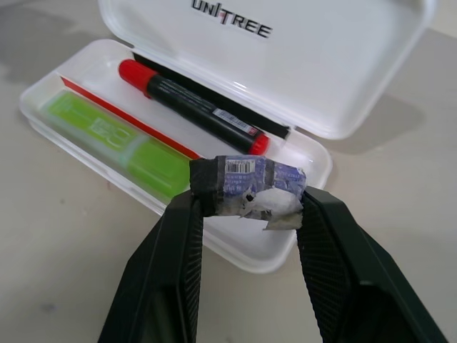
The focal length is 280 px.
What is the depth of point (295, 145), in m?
0.179
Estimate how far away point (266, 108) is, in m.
0.183
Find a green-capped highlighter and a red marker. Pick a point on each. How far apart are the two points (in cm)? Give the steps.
Green-capped highlighter: pixel (153, 164), depth ~ 16.4 cm
Red marker: pixel (245, 137), depth ~ 17.0 cm
Gap across the image ~ 5.6 cm
Depth gap = 17.0 - 16.4 = 0.6 cm
Total distance = sqrt(gap across the image**2 + depth gap**2) = sqrt(5.6**2 + 0.6**2) = 5.6 cm
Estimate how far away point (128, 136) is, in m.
0.175
